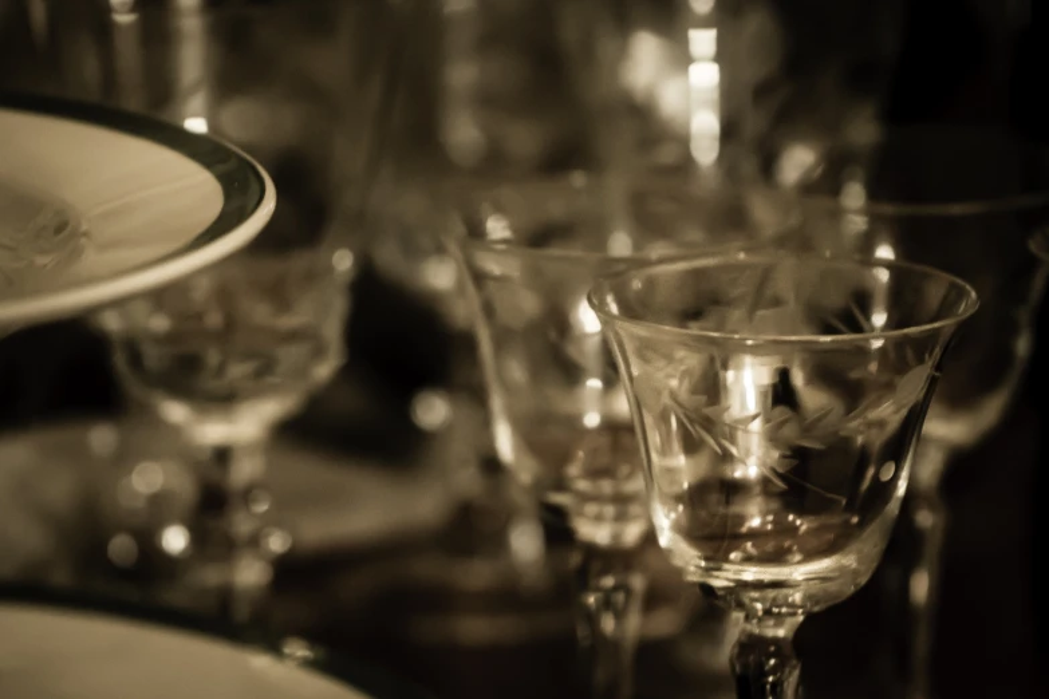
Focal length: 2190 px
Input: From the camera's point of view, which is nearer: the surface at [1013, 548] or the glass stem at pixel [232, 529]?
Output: the glass stem at pixel [232, 529]
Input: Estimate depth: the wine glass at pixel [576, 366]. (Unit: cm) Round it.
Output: 56 cm
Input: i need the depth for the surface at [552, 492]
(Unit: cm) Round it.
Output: 55 cm
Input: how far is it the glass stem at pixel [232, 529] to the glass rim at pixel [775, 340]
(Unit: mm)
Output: 238 mm
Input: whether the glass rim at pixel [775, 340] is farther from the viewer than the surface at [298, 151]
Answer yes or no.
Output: no
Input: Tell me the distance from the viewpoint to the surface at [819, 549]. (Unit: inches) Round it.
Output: 18 in
